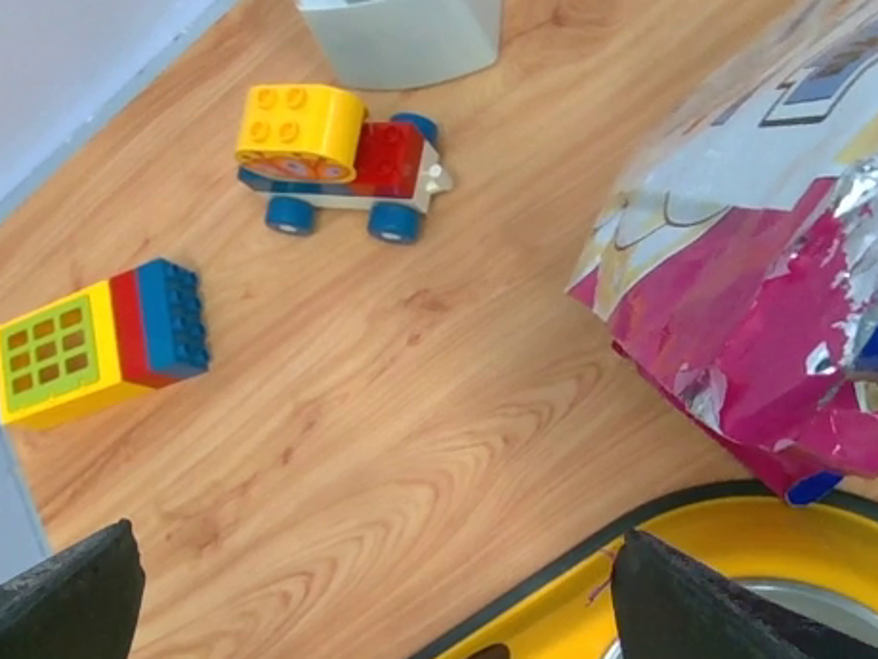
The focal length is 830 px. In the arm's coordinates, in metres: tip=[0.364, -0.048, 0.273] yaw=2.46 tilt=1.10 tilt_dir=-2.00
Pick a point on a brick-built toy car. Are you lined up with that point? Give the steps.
Brick-built toy car: pixel (342, 151)
Where the gripper would land, going straight down: (625, 564)
Gap right in the picture ≈ -0.107 m
Gap up in the picture ≈ 0.186 m
Picture right, in the arm's axes = (cos(yaw), sin(yaw)) = (cos(2.46), sin(2.46)) = (-0.777, 0.630)
Picture up, in the arm's axes = (-sin(yaw), cos(yaw)) = (-0.630, -0.777)
Move = gap right × picture right + gap up × picture up = -0.107 × (-0.777, 0.630) + 0.186 × (-0.630, -0.777) = (-0.034, -0.212) m
New position = tip + move = (0.364, -0.048) + (-0.034, -0.212) = (0.330, -0.260) m
Distance to move = √((-0.034)² + (-0.212)²) = 0.215 m
Lined up (within 0.02 m)? 0.215 ≥ 0.02, so no
